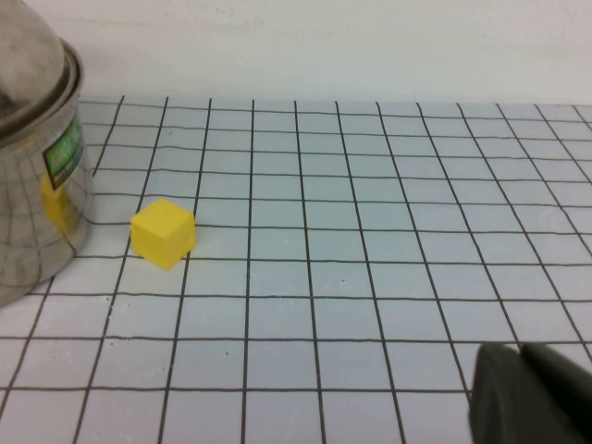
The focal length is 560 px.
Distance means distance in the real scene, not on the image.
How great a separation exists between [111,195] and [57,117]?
0.155 meters

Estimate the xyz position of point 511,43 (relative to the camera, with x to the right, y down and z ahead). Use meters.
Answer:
(0.253, -0.223, 0.661)

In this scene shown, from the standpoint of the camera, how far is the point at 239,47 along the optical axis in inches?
25.47

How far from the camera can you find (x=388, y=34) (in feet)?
2.121

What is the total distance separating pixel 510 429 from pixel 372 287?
1.218 feet

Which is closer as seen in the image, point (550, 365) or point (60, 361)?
point (550, 365)

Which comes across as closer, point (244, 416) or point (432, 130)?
point (244, 416)

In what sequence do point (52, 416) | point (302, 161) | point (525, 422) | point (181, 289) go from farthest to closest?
point (302, 161) > point (181, 289) > point (52, 416) > point (525, 422)

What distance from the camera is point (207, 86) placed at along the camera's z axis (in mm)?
675

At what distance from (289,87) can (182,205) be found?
0.807ft

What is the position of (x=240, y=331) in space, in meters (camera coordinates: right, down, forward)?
(-0.039, 0.071, 0.409)

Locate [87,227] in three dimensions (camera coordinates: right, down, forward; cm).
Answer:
(-17.1, -0.6, 46.6)

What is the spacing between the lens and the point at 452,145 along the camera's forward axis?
2.048 feet

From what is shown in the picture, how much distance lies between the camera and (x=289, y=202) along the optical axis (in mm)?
530

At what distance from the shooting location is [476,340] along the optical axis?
16.51 inches

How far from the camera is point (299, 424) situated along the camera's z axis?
0.356m

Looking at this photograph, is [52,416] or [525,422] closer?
[525,422]

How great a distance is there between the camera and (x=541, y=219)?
0.537 m

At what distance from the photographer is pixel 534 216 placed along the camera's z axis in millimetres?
540

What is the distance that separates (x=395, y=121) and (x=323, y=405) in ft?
1.277

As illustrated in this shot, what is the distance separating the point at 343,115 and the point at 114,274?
1.121 feet

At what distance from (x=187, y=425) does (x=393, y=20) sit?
49.3 centimetres

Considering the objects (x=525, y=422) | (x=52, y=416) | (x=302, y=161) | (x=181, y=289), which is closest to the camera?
(x=525, y=422)
